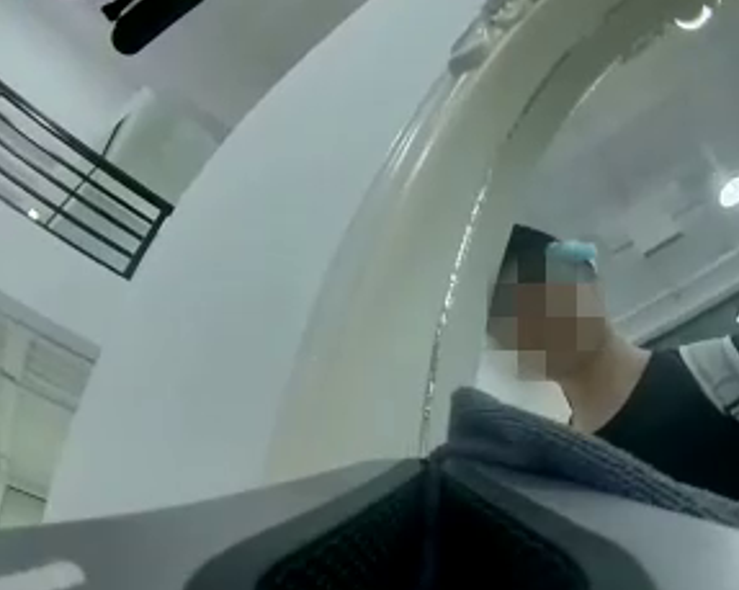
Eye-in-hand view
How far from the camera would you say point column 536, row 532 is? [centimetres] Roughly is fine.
7 centimetres or so.
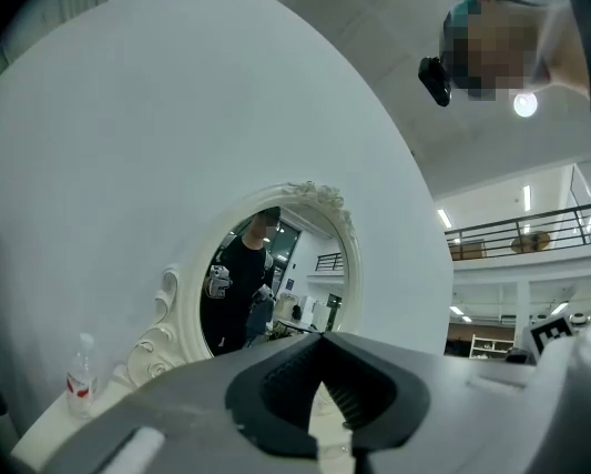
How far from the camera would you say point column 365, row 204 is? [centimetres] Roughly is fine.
70 centimetres or so.
